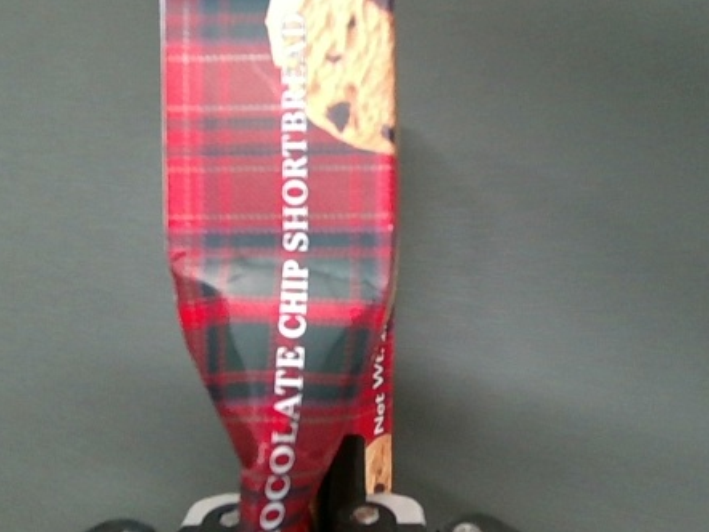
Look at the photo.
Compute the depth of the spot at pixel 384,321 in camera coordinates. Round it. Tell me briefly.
It's roughly 0.09 m from the lens.
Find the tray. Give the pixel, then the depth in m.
I can't spot any tray.
